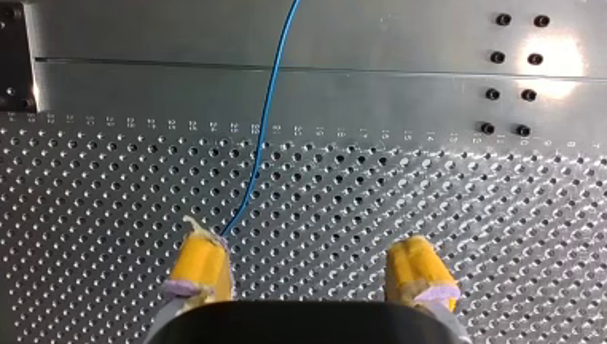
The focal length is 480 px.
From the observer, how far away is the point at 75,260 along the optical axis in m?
0.504

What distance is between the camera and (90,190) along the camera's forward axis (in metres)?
0.479

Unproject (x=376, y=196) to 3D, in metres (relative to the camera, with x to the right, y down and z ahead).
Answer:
(0.069, 0.023, 0.451)

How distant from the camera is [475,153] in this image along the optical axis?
0.430 metres

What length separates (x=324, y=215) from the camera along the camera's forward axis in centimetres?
46.1

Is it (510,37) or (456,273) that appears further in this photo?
(456,273)

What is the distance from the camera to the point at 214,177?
18.19 inches

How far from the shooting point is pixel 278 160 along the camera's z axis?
1.478ft

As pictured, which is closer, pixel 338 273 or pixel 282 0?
pixel 282 0

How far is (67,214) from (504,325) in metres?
0.452

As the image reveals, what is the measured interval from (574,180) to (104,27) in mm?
440

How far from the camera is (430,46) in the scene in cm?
40.8

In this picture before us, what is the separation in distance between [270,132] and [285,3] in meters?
0.113

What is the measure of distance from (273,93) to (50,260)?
0.986ft

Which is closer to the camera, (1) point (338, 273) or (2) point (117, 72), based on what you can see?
(2) point (117, 72)

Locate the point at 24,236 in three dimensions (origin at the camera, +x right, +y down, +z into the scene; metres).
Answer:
(-0.292, 0.068, 0.502)

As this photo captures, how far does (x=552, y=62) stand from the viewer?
1.320 feet

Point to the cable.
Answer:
(266, 109)
